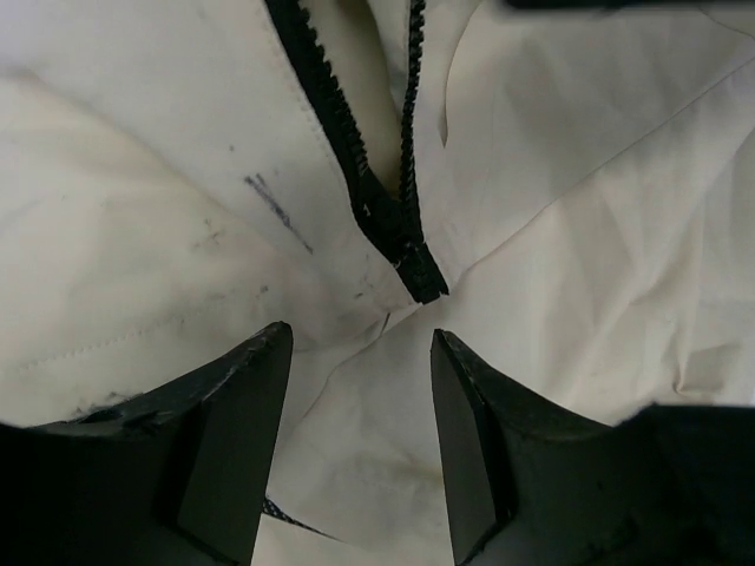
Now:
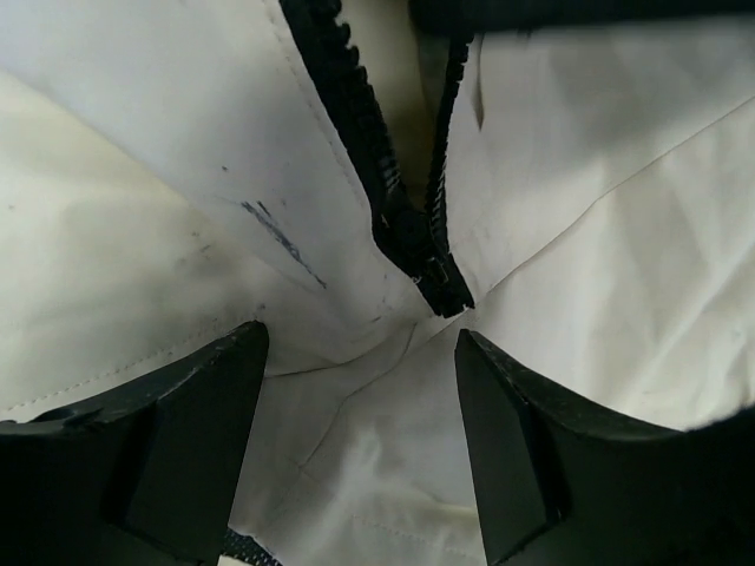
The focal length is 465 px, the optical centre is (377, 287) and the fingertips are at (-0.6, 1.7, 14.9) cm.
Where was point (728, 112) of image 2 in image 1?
[645, 135]
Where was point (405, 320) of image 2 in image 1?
[384, 299]
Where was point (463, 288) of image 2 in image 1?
[437, 275]
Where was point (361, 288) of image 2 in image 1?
[344, 262]
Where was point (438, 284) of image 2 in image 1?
[415, 270]
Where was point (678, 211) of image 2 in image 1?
[610, 216]
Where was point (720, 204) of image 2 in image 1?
[641, 211]
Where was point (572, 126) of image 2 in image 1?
[523, 145]
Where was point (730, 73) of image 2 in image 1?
[646, 104]
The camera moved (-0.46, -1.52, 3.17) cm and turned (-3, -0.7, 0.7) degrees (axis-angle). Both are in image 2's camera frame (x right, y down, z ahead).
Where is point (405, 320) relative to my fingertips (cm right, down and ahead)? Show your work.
Match in image 1: (384, 299)
Lens distortion: small
With the camera's turn undone = (384, 299) rotated by (3, 0.7, -0.7) degrees = (390, 275)
Shift in y = 275 - 320 = -45 px
Pixels from centre = 275 - 287 = -12 px
Depth = (focal length * move down - pixels from centre * move ahead) / shift = (465 * (-1.52) - (-12) * 3.17) / (-45) = (-706.8 - (-38.04)) / (-45) = -668.76 / (-45) = 14.9 cm
Right of the camera = (x - centre x) * depth / focal length = (405 - 377) * 14.9 / 465 = 0.9 cm
Down from the camera = (y - centre y) * depth / focal length = (320 - 287) * 14.9 / 465 = 1.1 cm
Offset = (right, down, depth) - fingertips = (0.9, 1.1, 14.9) - (-0.6, 1.7, 14.9) = (1.5, -0.6, 0.0) cm
Between the fingers? yes
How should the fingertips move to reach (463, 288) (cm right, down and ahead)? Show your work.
Match in image 1: (437, 275)
Lens distortion: small
With the camera's turn undone = (437, 275) rotated by (3, 0.7, -0.7) degrees = (443, 250)
Shift in y = 250 - 288 = -38 px
Pixels from centre = 250 - 287 = -37 px
Depth = (focal length * move down - pixels from centre * move ahead) / shift = (465 * (-1.52) - (-37) * 3.17) / (-38) = (-706.8 - (-117.29)) / (-38) = -589.51 / (-38) = 15.5 cm
Right of the camera = (x - centre x) * depth / focal length = (463 - 377) * 15.5 / 465 = 2.9 cm
Down from the camera = (y - centre y) * depth / focal length = (288 - 287) * 15.5 / 465 = 0.0 cm
Offset = (right, down, depth) - fingertips = (2.9, 0.0, 15.5) - (-0.6, 1.7, 14.9) = (3.5, -1.7, 0.6) cm
Between the fingers? no
